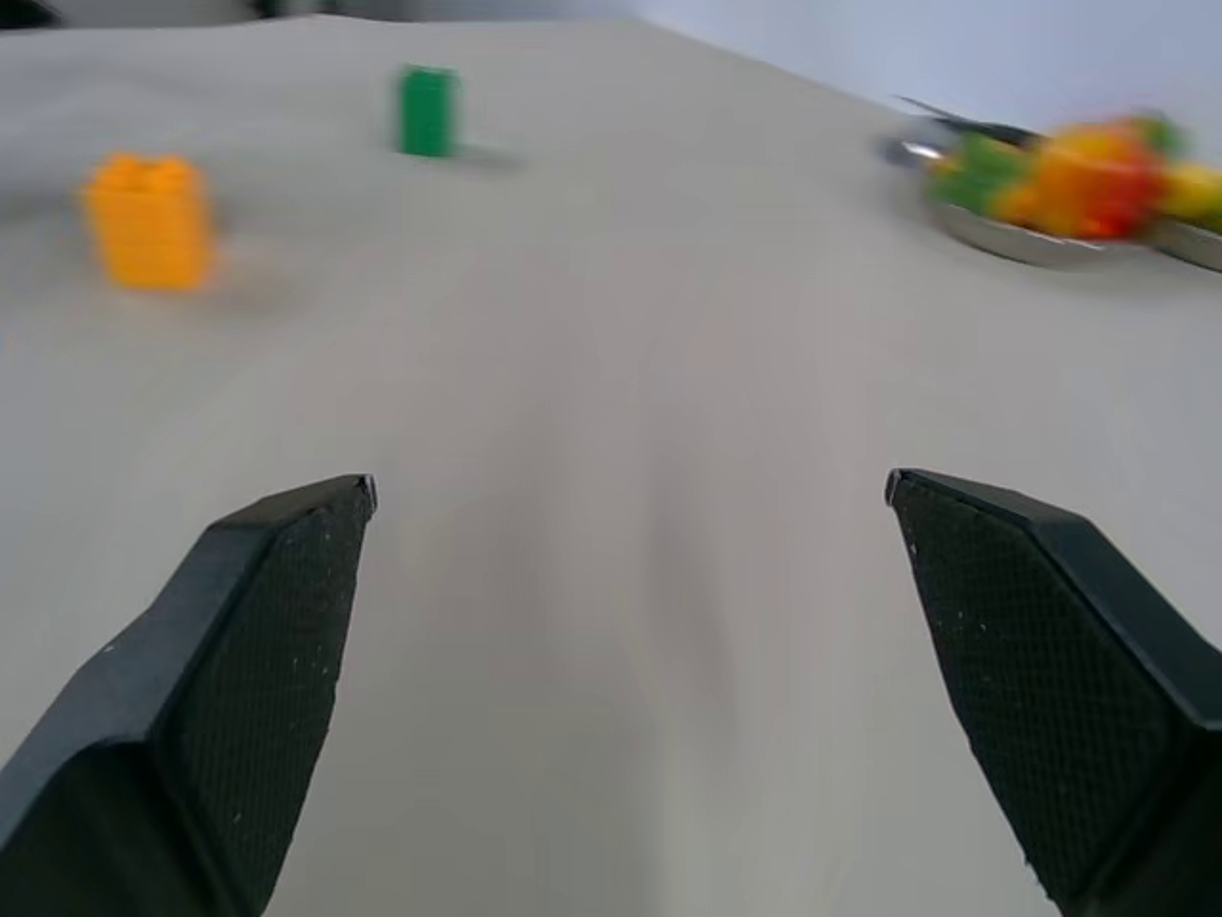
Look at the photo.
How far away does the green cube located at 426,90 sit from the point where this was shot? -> About 16.4 in
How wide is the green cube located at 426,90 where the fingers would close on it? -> About 1.2 in
